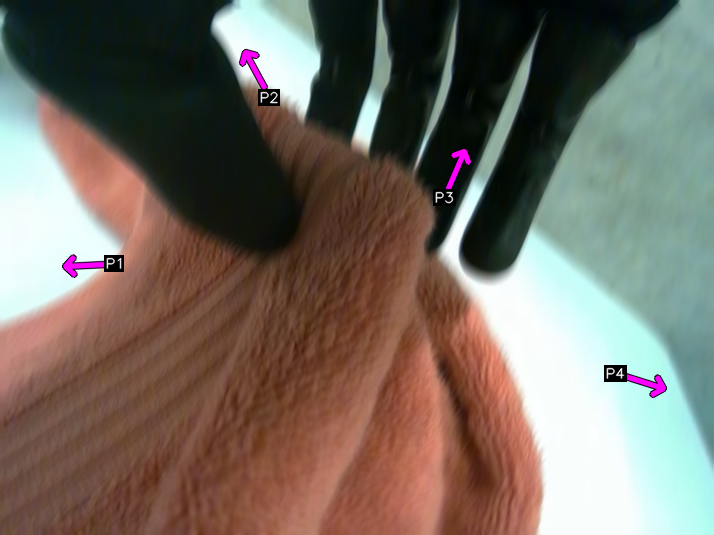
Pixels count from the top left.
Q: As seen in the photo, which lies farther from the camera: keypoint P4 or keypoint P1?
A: Keypoint P4, I'd say.
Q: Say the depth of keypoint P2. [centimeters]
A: 52.2 cm, roughly.
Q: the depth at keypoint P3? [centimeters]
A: Somewhere near 12.9 cm.
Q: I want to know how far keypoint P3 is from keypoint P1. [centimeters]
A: Around 21.1 cm.
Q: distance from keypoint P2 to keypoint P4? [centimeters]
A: It's about 62.6 cm.
